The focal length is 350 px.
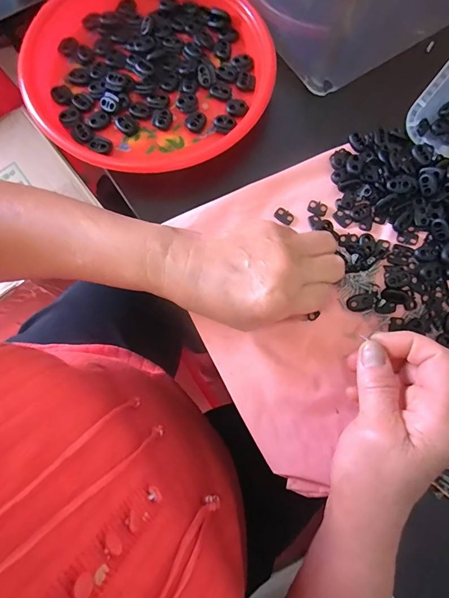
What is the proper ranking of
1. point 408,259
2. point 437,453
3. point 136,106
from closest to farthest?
point 437,453
point 408,259
point 136,106

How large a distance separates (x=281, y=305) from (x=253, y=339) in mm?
68

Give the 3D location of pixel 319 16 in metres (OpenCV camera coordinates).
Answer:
(0.111, -0.329, 0.413)

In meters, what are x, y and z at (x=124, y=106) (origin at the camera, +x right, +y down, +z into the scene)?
(-0.100, -0.192, 0.355)

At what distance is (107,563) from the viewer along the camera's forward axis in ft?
0.648

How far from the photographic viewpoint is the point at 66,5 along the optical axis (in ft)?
1.216

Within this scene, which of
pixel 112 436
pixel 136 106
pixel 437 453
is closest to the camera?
pixel 437 453

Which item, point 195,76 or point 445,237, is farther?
point 195,76

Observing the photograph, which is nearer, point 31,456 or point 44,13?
point 31,456

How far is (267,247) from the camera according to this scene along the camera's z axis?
0.828ft

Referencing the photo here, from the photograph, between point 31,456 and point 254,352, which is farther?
point 254,352

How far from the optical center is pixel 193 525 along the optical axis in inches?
10.12

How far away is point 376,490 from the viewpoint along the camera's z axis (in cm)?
20.5

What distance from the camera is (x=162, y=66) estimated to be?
0.366m

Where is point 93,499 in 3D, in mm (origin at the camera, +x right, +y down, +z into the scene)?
(-77, 118, 208)

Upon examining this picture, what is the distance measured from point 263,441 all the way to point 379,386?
0.359ft

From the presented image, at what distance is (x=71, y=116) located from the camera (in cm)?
35.0

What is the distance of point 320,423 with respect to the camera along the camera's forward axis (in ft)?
0.952

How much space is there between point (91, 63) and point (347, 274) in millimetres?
338

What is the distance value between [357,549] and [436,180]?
306 millimetres

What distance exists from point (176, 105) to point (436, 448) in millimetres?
362

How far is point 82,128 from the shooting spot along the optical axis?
34.6 cm

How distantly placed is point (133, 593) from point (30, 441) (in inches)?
3.98
